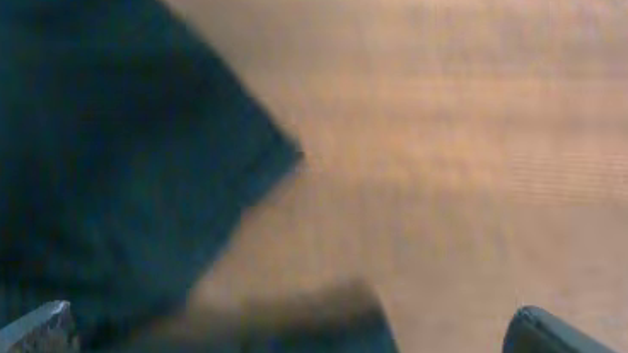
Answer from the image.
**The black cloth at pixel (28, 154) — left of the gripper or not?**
yes

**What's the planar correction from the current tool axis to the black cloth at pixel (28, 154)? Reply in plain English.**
The in-plane displacement from the gripper axis to the black cloth at pixel (28, 154) amounts to 161 millimetres to the left and 82 millimetres down.

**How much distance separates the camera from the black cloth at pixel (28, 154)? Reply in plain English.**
The scene depth at the black cloth at pixel (28, 154) is 335 millimetres.

